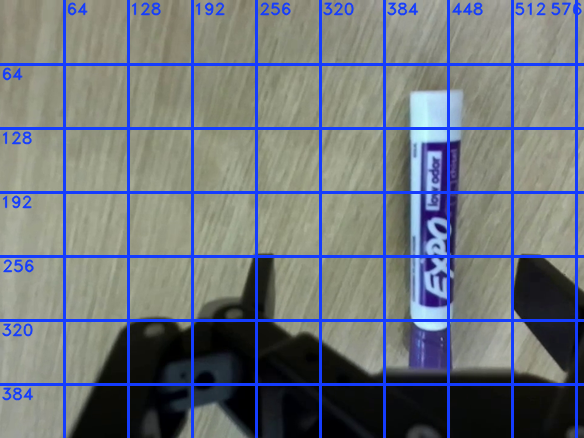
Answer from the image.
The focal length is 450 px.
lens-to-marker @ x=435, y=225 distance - 6.4 inches
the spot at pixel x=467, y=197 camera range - 6.9 inches
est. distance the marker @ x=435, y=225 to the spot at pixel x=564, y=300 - 2.0 inches
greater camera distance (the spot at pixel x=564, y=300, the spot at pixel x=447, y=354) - the spot at pixel x=447, y=354
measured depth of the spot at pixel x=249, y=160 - 6.8 inches
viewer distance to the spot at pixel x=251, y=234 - 7.1 inches
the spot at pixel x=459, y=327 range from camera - 7.5 inches
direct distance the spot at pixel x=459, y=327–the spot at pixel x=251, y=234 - 3.9 inches
